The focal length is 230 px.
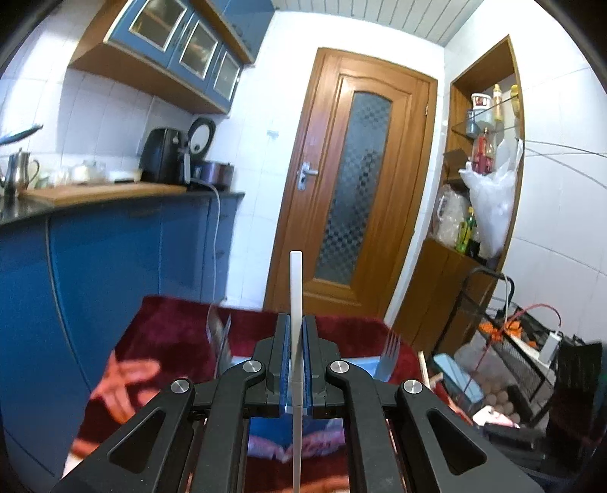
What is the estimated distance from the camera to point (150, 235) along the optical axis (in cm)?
70.0

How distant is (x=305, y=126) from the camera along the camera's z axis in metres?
1.287

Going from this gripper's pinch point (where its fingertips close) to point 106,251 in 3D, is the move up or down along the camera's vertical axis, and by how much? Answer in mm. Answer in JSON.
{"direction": "up", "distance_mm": 57}

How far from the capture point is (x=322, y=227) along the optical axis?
1447mm

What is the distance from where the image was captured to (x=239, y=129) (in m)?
1.347

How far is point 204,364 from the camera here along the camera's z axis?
31.9 centimetres

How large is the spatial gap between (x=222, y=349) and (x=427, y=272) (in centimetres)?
122.4

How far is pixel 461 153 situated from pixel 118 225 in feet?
4.772

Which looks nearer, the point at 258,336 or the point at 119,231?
the point at 258,336

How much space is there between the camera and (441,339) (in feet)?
1.823

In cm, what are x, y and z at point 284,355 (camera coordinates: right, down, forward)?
(-0.6, 3.9, 8.9)

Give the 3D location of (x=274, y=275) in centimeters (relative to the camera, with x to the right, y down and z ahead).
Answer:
(-16.0, 10.7, 156.2)

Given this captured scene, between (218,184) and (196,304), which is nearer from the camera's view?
(196,304)

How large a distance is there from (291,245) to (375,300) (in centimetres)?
68.3

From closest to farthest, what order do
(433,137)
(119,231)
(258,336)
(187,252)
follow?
(258,336) → (119,231) → (187,252) → (433,137)

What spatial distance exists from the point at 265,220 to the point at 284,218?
0.443ft

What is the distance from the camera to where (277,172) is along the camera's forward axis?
1406mm

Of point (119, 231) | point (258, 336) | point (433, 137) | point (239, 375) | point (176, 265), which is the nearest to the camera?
point (239, 375)

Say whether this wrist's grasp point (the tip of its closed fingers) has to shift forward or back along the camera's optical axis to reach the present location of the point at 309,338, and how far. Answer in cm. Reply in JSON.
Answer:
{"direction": "back", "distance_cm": 3.2}

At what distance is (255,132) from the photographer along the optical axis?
1346mm

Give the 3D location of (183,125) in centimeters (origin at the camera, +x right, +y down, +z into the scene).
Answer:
(-78.3, -91.2, 126.0)

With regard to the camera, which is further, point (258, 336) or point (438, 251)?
point (438, 251)

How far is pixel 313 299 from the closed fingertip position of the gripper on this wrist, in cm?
145.0

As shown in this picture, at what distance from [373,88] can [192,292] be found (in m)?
1.645

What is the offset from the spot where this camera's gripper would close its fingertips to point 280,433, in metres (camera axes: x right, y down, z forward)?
(-0.017, 0.126, 0.042)

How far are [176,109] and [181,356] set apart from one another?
59.09 inches

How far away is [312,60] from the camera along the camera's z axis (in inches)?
45.43
